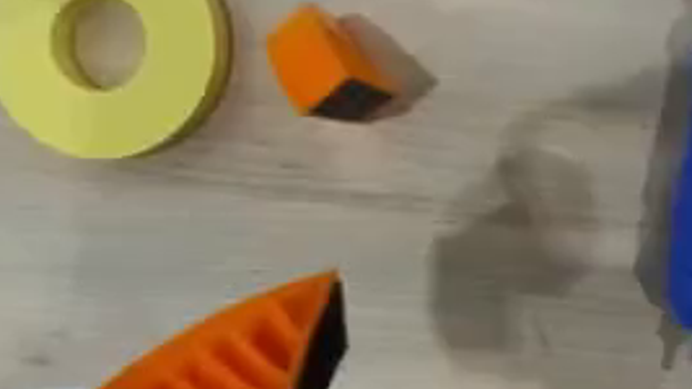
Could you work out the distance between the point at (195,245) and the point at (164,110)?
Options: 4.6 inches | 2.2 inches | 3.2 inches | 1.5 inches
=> 2.2 inches
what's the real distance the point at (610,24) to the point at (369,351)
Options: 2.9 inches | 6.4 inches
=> 6.4 inches
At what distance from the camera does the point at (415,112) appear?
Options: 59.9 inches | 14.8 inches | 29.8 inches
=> 14.8 inches
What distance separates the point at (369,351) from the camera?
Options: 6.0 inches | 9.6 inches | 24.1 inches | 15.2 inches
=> 15.2 inches
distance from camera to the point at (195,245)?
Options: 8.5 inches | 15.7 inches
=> 15.7 inches
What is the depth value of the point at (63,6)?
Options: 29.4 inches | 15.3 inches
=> 15.3 inches
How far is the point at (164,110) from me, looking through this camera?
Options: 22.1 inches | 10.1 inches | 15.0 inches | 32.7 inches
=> 15.0 inches
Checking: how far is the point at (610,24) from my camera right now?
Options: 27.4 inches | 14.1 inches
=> 14.1 inches
